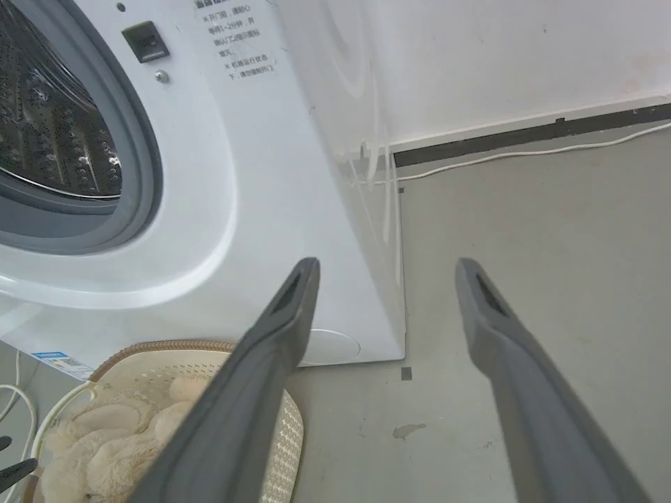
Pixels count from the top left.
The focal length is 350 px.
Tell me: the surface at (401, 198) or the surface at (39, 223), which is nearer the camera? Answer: The surface at (39, 223).
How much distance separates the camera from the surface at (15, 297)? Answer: 19.3 inches.
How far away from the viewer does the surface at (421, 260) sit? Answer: 27.0 inches.
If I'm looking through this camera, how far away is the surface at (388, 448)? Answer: 18.7 inches.
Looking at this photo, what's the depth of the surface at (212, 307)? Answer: 17.6 inches.
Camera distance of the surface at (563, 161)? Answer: 29.2 inches.
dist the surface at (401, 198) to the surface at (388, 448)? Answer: 22.3 inches.
